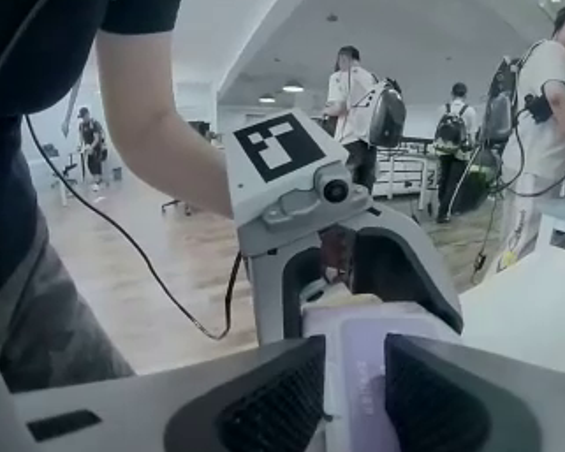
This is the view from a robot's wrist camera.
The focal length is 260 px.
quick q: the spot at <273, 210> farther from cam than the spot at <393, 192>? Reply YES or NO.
NO
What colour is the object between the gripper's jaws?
Pale purple
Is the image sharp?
No, it is rather soft and hazy, especially in the background.
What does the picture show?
A gripper's jaws hold a pale object in front of another grey device with a camera and a black-and-white marker, while several people, some wearing backpacks, stand in a bright room with a wooden floor.
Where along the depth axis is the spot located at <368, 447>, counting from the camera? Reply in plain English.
In this image, the depth of the spot located at <368, 447> is roughly 3.5 inches.
